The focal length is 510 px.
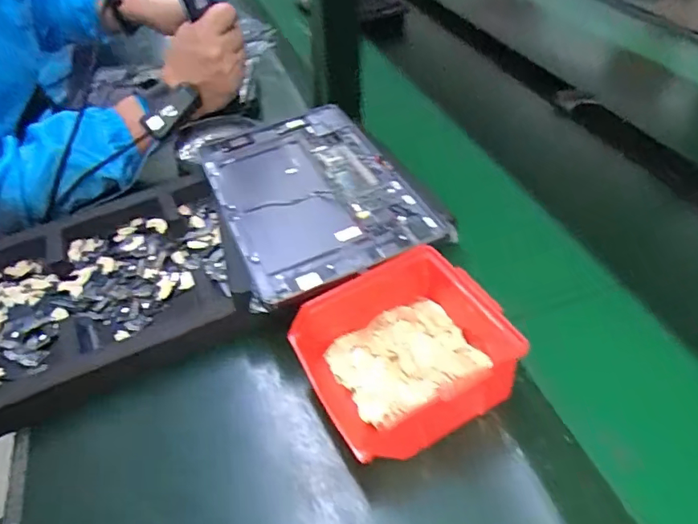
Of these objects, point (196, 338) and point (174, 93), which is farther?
point (174, 93)

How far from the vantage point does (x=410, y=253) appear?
0.412 m

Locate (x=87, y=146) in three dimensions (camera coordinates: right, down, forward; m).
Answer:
(-0.286, -0.126, 0.564)

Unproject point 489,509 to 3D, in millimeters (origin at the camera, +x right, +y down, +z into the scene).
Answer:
(92, 163, 338)

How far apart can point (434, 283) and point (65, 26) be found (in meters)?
0.870

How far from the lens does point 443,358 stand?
396 mm

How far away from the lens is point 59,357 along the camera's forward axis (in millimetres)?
433

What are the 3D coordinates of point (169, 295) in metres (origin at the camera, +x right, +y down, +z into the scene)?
(-0.167, 0.031, 0.479)

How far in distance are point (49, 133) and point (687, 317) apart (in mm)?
833

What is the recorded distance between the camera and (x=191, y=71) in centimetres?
60.2

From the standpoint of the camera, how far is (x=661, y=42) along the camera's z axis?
128.6 centimetres

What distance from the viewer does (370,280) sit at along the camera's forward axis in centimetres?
40.1

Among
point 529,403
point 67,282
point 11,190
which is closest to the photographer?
point 529,403

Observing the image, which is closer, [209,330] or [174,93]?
[209,330]

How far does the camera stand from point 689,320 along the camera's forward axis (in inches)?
27.66

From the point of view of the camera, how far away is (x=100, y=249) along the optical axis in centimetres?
52.6

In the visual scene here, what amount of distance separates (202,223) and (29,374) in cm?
21.0

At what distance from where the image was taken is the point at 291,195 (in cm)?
49.8

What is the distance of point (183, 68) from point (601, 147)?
60.5cm

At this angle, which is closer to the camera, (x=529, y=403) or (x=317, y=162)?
(x=529, y=403)

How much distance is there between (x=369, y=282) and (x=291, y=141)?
23.4cm

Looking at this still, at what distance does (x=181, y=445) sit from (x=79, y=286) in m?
0.199

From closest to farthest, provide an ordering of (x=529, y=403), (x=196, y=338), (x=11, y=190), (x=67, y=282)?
(x=529, y=403)
(x=196, y=338)
(x=67, y=282)
(x=11, y=190)
